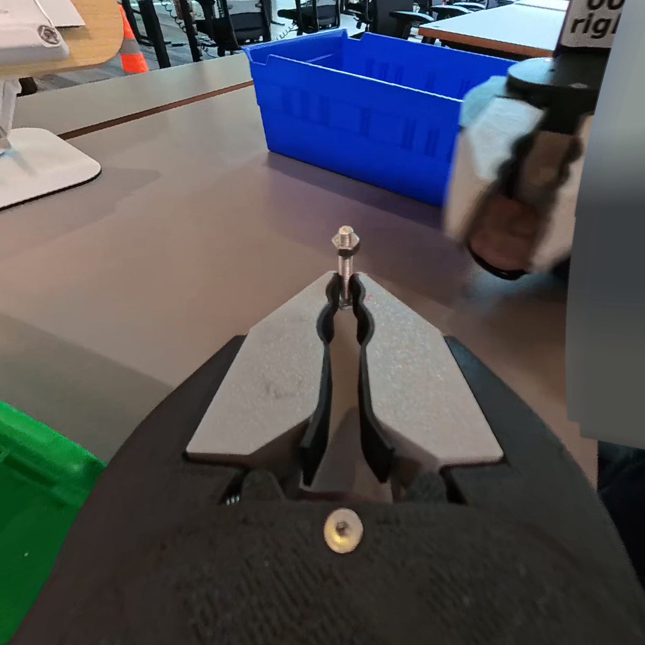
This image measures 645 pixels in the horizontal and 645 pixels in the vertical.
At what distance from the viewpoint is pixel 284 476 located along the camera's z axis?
0.07m

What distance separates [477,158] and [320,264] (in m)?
0.16

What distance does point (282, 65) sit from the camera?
11.91 inches

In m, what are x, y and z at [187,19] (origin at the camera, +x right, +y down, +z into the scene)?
(-0.295, -0.681, 0.712)

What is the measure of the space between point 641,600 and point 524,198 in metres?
0.19

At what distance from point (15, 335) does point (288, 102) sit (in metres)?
0.31

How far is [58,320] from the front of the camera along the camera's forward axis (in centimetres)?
22.7

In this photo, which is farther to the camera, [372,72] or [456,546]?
[372,72]

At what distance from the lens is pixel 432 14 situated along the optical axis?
2.04 m

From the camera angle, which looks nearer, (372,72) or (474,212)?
(474,212)

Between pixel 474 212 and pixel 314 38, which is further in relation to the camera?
pixel 314 38

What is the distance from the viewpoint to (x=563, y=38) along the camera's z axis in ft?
0.52

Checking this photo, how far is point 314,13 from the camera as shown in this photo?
2.88m

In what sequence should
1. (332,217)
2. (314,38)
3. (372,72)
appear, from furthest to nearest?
(372,72), (314,38), (332,217)

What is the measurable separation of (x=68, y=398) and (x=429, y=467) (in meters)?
0.20

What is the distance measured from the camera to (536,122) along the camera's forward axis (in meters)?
0.13

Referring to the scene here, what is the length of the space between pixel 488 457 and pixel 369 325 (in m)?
0.05

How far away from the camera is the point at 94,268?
25.8 centimetres

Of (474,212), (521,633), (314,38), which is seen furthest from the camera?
(314,38)

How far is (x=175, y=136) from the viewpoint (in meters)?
0.41

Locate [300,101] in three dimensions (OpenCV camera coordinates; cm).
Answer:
(-2.0, -22.9, 32.3)

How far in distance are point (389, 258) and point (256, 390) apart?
22.2cm

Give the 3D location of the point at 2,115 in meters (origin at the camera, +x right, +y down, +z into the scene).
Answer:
(-0.300, -0.198, 0.322)
